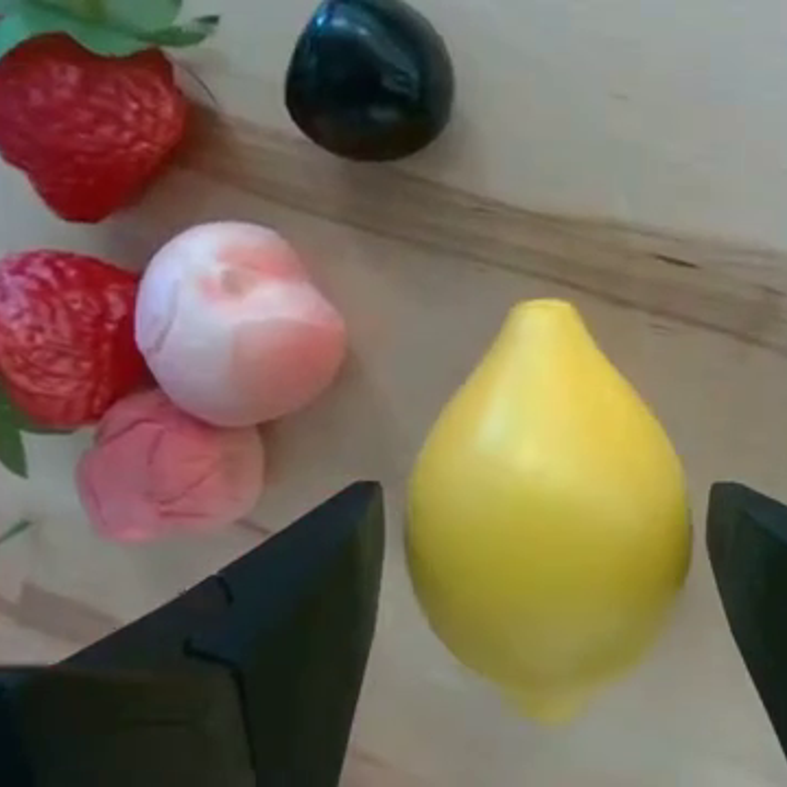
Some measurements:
Distance, the yellow lemon seen at (547, 508) to the dark plum seen at (368, 71)? (Unit: inches) Use a full sentence.

The 3D distance between the yellow lemon seen at (547, 508) and the dark plum seen at (368, 71) comes to 2.7in.

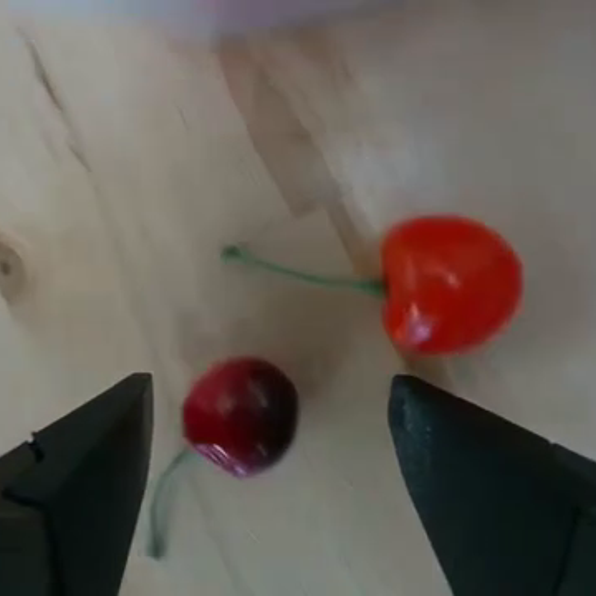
Distance, the red cherry seen at (451, 282) to the dark cherry seen at (240, 416)? (Unit: inches) Use a full sentence.

The 3D distance between the red cherry seen at (451, 282) and the dark cherry seen at (240, 416) comes to 1.8in.

